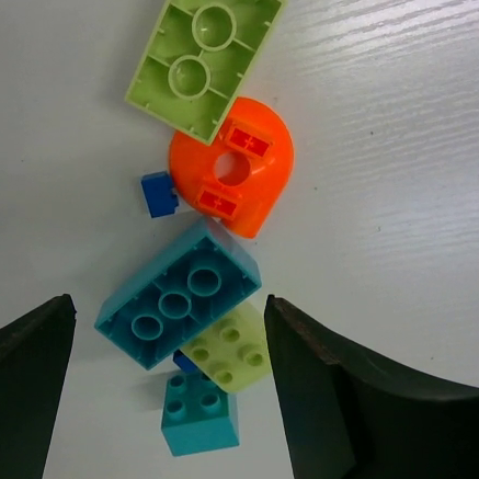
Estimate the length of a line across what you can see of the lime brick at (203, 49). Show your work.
True size: about 3.0 cm
Edge pixels: (157, 25), (245, 71)
Size in pixels = sqrt((245 - 157)^2 + (71 - 25)^2) = 99 px
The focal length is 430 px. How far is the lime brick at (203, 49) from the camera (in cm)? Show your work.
Distance from the camera = focal length * true size / size in pixels = 430 * 3.0 / 99 = 13.0 cm
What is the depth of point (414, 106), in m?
0.15
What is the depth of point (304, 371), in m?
0.10
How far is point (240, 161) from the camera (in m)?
0.16
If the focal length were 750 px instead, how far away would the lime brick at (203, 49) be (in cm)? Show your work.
Distance from the camera = focal length * true size / size in pixels = 750 * 3.0 / 99 = 22.7 cm
